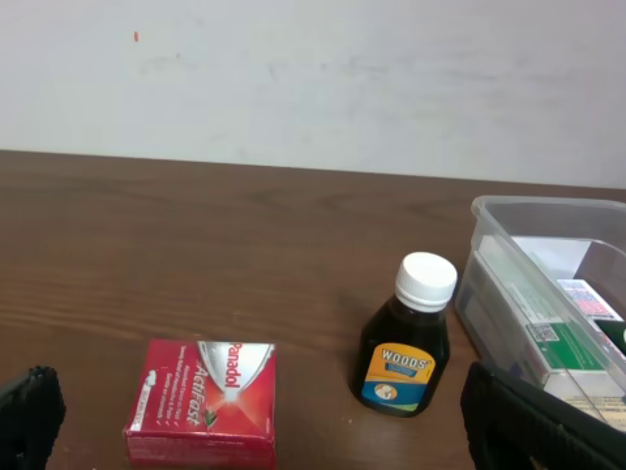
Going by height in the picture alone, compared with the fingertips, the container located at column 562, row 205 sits higher.
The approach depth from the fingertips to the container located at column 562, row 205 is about 24.2 centimetres.
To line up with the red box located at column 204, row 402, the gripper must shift left.
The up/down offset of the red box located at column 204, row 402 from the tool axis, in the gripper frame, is 12.4 centimetres down.
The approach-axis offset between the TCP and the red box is 10.9 centimetres.
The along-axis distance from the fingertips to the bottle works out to 12.3 centimetres.
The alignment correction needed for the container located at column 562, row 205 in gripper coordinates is 24.8 centimetres to the right and 5.3 centimetres down.
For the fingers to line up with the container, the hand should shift 24.8 centimetres to the right.
